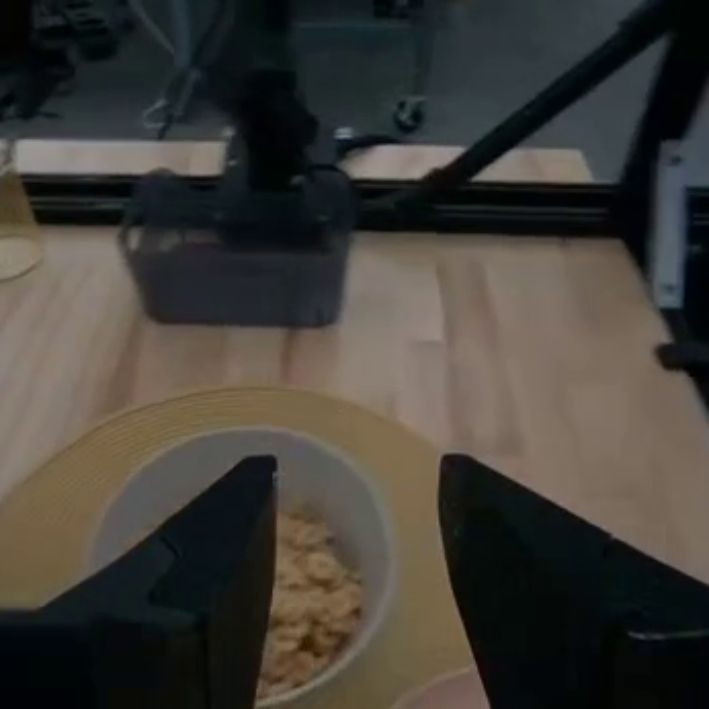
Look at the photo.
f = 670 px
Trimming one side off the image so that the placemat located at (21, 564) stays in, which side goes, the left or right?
right

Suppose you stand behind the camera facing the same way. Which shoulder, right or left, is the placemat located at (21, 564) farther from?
right

